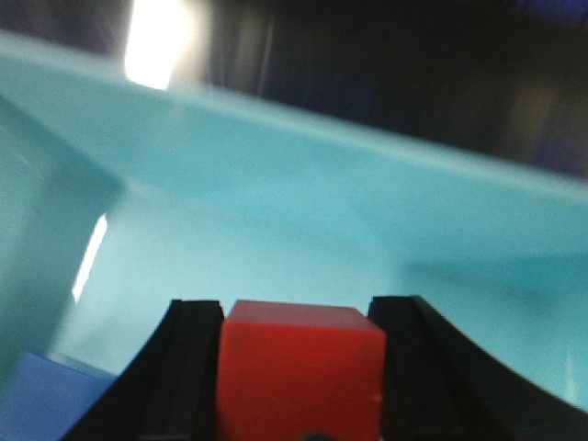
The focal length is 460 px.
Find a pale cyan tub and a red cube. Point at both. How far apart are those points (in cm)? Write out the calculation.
Pale cyan tub: at (233, 197), depth ≈ 23.1 cm
Red cube: at (300, 367), depth ≈ 8.8 cm
Gap across the image ≈ 4.8 cm
Depth gap = 23.1 − 8.8 = 14.3 cm
Total distance = √(gap across the image² + depth gap²) = √(4.8² + 14.3²) = 15.1 cm
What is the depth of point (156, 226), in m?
0.24
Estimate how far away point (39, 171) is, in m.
0.23
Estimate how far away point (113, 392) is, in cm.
7.8
